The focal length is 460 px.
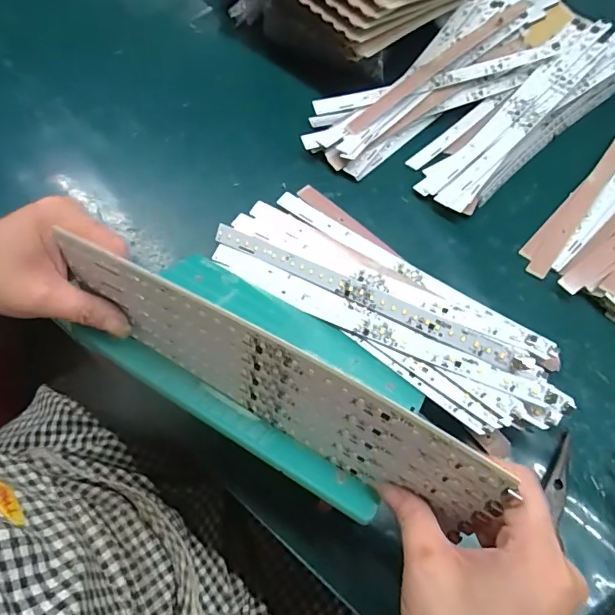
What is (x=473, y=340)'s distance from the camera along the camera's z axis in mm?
349

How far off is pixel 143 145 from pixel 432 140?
323 millimetres

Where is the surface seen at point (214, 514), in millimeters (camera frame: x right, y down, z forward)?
(-93, 206, 455)

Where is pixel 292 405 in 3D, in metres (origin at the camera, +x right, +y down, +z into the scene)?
(-0.009, 0.058, 0.274)

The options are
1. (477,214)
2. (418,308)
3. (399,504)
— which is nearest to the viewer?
(399,504)

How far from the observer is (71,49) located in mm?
579

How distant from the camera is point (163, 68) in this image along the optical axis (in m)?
0.58

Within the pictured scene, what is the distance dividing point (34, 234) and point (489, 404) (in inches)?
12.74

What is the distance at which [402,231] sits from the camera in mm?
453

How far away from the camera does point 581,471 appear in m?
0.35

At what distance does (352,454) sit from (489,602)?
0.327 ft

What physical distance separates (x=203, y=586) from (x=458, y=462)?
0.32m

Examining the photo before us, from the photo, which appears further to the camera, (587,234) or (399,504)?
(587,234)

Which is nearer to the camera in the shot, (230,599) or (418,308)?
(418,308)

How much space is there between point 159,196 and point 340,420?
349mm

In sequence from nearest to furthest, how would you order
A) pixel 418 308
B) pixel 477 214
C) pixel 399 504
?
pixel 399 504, pixel 418 308, pixel 477 214

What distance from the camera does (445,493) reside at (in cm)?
24.5

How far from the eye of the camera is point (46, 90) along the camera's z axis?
0.54 m

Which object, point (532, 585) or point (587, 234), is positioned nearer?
point (532, 585)

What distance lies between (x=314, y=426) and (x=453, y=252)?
0.814 feet

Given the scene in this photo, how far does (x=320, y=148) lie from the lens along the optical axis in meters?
0.49

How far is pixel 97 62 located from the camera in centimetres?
57.5

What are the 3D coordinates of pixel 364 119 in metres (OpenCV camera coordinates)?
(0.061, -0.201, 0.490)
